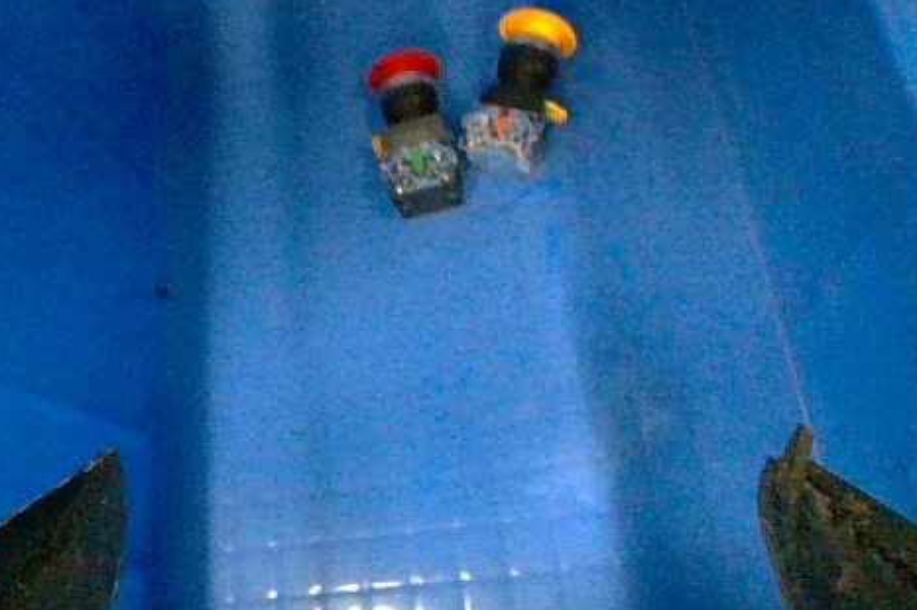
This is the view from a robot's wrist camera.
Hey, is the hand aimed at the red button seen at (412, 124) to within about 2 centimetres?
No.
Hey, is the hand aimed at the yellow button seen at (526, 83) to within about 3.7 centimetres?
No.
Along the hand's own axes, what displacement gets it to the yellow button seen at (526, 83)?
Right by 6.9 centimetres, then down by 3.0 centimetres, then forward by 32.5 centimetres.
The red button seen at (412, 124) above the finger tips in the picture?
Yes.
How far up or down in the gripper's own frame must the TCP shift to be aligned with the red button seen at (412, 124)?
Down by 4.9 centimetres.
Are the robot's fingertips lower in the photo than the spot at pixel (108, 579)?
No.
